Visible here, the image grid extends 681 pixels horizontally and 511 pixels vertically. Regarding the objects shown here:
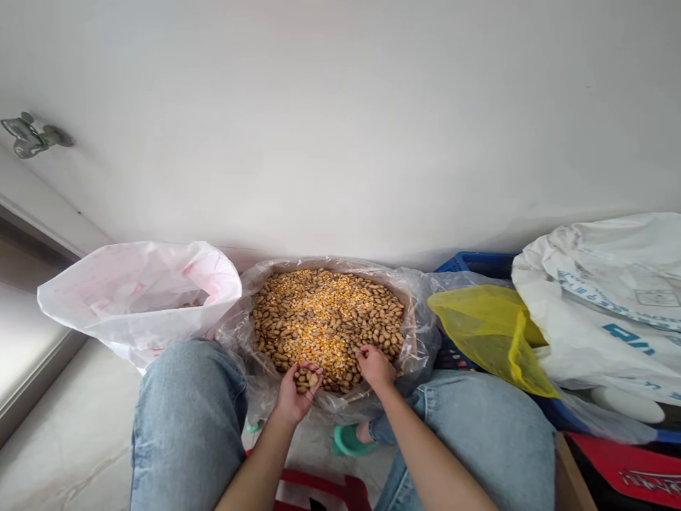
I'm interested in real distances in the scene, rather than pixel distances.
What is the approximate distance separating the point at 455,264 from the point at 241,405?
646 mm

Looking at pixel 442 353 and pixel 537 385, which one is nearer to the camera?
pixel 537 385

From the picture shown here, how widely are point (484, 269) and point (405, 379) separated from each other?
469mm

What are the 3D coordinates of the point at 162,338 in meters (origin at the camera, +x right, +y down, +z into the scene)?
(-0.366, 0.231, 0.391)

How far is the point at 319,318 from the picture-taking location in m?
0.604

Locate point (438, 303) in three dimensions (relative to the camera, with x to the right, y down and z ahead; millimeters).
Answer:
(217, 149, 599)

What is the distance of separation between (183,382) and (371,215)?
603 millimetres

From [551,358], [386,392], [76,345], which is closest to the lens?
[386,392]

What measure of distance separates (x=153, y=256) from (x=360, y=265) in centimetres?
60.7

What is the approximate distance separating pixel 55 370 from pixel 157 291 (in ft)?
1.312

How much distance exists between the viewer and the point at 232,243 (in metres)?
0.637

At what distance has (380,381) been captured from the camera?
1.484 ft

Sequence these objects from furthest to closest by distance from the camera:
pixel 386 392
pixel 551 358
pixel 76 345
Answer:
pixel 76 345 > pixel 551 358 > pixel 386 392

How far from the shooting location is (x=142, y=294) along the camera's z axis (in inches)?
25.54

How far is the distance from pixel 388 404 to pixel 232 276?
453 mm

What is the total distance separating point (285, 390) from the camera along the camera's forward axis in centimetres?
40.0

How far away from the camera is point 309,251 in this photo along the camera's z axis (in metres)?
0.723

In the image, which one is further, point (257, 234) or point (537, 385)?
point (257, 234)

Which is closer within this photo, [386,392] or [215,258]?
[386,392]

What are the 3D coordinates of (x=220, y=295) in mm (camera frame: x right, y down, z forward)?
(-310, 140, 524)

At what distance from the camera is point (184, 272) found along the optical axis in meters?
0.616

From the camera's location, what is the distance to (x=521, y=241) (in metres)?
0.693

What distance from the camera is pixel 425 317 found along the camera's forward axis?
2.071ft
